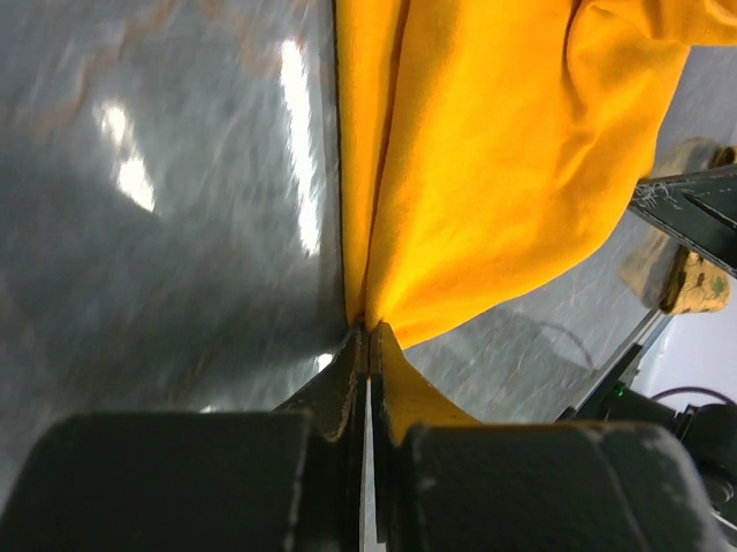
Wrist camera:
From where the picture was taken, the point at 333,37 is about 0.108 m away.
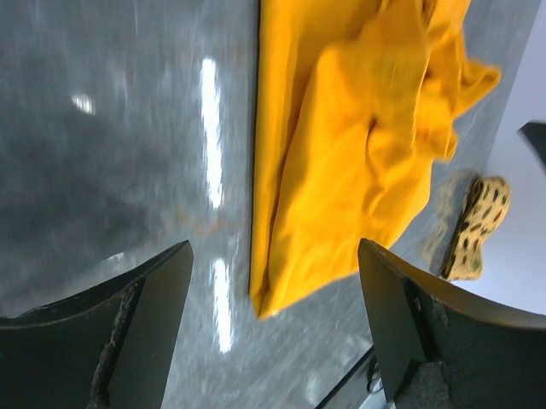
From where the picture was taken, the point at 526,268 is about 0.677 m away.
